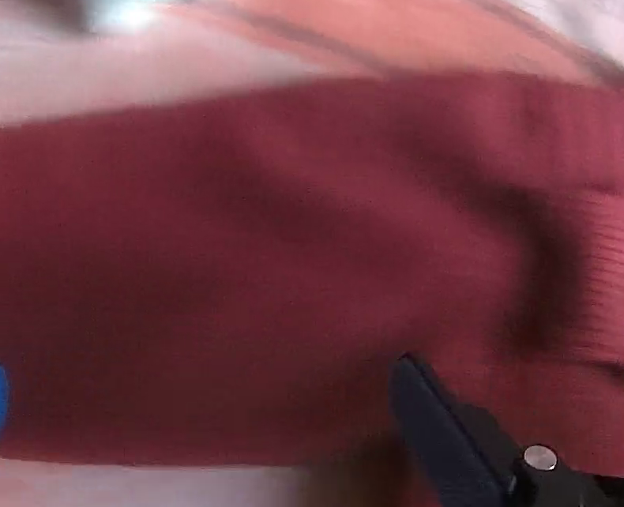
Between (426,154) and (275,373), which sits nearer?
(275,373)

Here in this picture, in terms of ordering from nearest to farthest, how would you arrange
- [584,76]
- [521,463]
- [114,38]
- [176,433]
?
[521,463]
[176,433]
[114,38]
[584,76]

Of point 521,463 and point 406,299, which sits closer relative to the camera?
point 521,463

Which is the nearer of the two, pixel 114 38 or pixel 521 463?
pixel 521 463

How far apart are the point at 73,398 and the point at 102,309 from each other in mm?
34

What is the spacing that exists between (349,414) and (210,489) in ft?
0.175

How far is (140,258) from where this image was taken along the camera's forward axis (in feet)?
0.554

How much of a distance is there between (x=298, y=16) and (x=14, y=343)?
0.724 ft

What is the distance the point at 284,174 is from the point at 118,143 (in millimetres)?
74

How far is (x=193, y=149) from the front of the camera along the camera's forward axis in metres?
0.195

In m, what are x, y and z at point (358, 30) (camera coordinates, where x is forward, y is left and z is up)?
(0.253, -0.031, 0.123)

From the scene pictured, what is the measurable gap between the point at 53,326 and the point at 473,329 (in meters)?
0.154

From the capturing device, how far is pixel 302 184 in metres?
0.192

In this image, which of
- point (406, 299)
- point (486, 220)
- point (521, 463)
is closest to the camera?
point (521, 463)

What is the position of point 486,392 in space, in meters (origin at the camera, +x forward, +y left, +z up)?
(0.167, -0.066, -0.051)

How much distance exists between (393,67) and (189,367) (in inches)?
7.25

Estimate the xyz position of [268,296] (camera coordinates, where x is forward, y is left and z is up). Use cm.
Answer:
(16.9, 1.5, -1.5)

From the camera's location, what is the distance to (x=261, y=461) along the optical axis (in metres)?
0.156

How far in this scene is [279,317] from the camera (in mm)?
167

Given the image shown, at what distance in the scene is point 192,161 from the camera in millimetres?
192

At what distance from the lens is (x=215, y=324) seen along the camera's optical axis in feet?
0.535

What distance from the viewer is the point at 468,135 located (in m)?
0.216

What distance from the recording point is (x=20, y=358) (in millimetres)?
147
